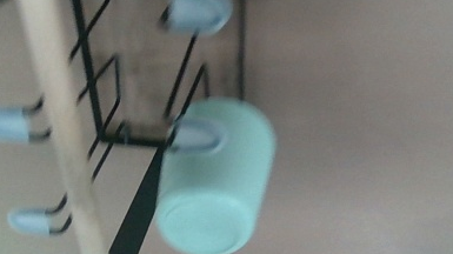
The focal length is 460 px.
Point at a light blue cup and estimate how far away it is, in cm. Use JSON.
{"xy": [213, 181], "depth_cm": 26.7}
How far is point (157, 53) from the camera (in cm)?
37.3
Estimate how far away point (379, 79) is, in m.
0.374
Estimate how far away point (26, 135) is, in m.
0.232
